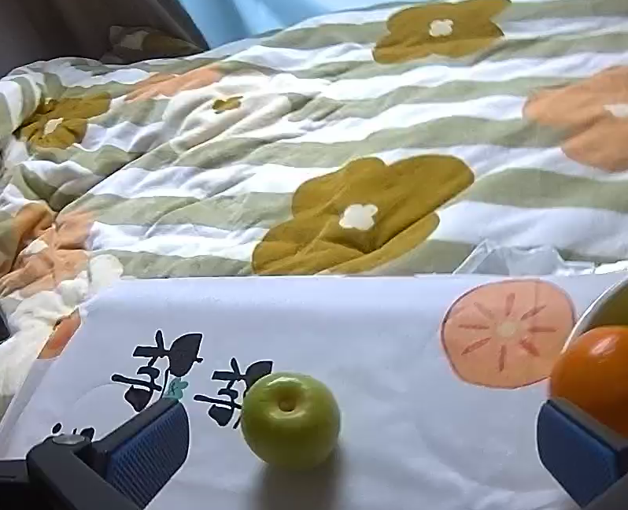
### Which has the lower depth value, pixel x=433, y=131 or pixel x=363, y=387?
pixel x=363, y=387

### If I'm looking through this camera, how far away is pixel x=609, y=159? Answer in mm. Number only.
686

### the depth at pixel x=43, y=490? Answer in mm. Number only.
79

### Pick the nearer of pixel x=16, y=369 and pixel x=349, y=85.
pixel x=16, y=369

### From the camera, how far is pixel x=35, y=330? Answer in mm. Number only.
816

### Checking: how far is pixel x=433, y=131 from pixel x=35, y=330? Answer in mm. Number only.
665

